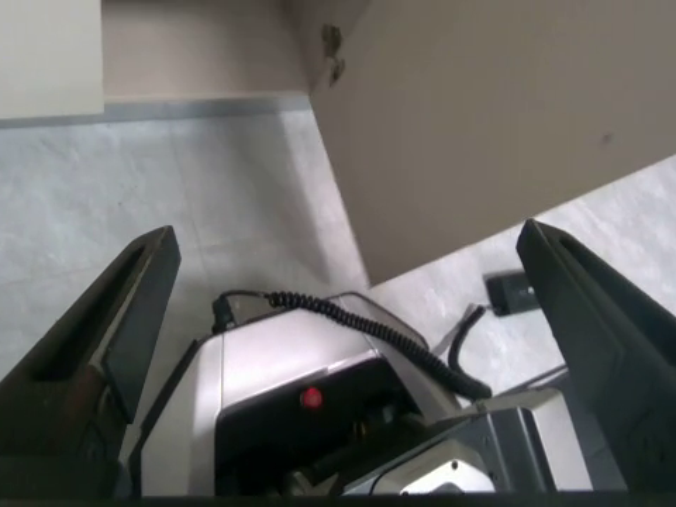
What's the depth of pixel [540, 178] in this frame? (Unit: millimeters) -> approximately 495 mm
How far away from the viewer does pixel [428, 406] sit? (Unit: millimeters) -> approximately 683 mm
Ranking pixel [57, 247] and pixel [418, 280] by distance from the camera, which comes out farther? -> pixel [418, 280]
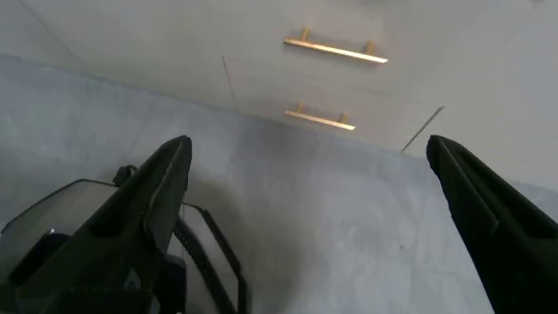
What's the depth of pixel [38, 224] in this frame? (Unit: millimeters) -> approximately 621 mm
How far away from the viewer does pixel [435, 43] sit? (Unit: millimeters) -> approximately 418 mm
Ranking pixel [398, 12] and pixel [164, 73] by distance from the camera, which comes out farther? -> pixel [164, 73]
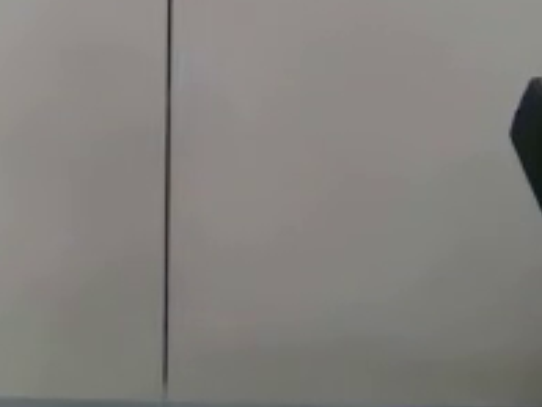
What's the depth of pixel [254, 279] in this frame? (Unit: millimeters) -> approximately 712 mm
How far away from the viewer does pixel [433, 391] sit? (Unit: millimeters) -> approximately 809 mm
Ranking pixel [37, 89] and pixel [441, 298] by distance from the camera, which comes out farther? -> pixel [441, 298]
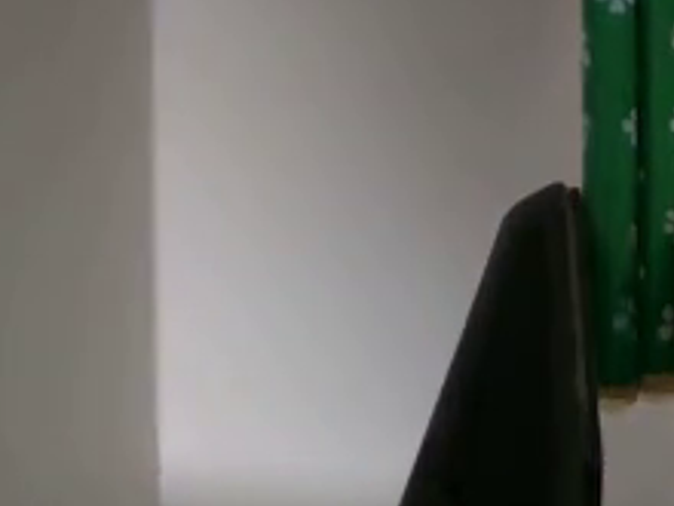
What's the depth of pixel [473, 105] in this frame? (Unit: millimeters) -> approximately 200 mm
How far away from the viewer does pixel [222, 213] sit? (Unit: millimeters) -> approximately 218 mm
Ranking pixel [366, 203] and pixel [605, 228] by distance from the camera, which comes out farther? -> pixel [366, 203]
